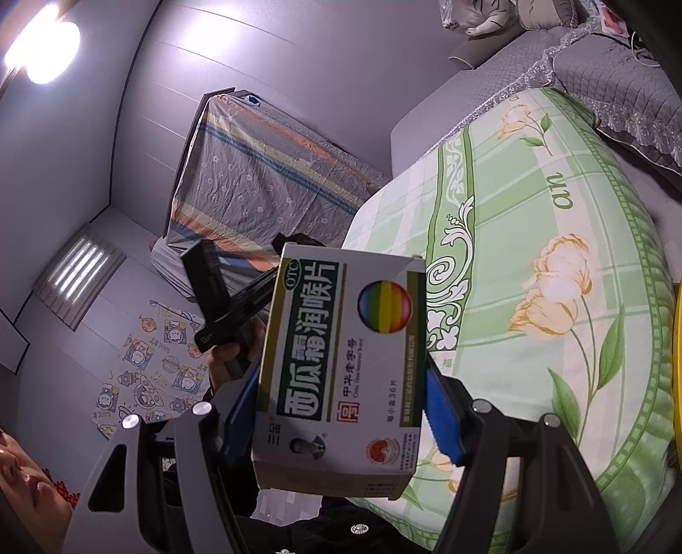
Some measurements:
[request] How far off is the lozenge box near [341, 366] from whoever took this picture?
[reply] Its depth is about 0.10 meters.
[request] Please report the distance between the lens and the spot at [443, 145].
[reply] Estimated at 0.53 meters.
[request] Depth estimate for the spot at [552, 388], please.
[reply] 0.14 meters, roughly.
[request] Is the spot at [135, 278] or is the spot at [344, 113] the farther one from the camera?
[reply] The spot at [135, 278], by depth.
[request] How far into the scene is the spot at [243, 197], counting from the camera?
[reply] It's roughly 1.65 meters from the lens.
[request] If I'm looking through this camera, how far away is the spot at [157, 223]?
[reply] Close to 2.54 meters.
